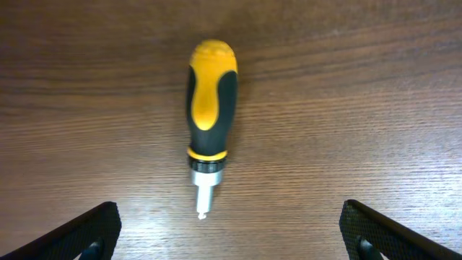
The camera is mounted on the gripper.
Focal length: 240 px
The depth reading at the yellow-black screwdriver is 12 cm.
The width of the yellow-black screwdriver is 2 cm.
